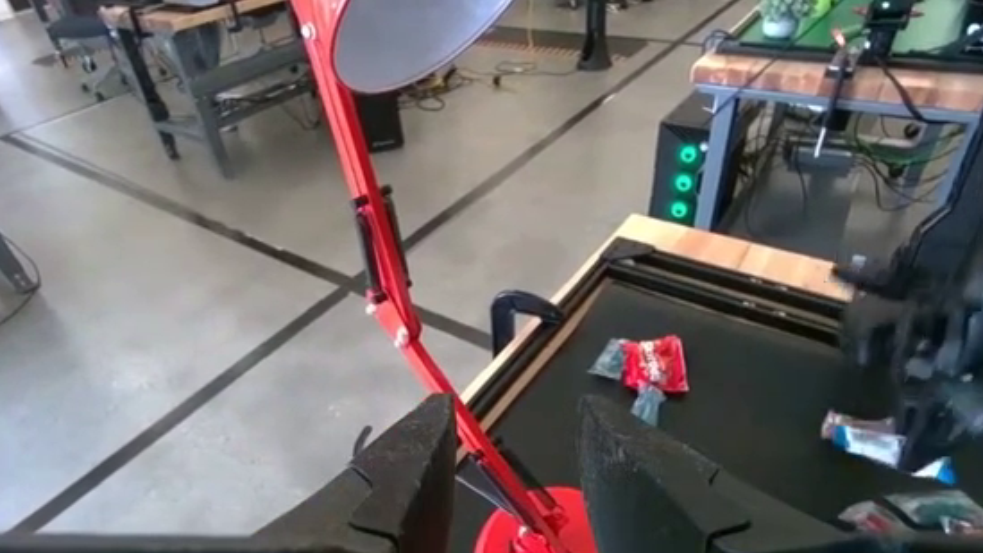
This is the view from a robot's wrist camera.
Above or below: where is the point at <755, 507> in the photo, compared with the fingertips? Below
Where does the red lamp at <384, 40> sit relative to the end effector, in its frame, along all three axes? Left by 5.3 centimeters, up by 8.9 centimeters, forward by 21.8 centimeters
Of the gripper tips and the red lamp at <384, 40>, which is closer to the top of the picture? The red lamp at <384, 40>
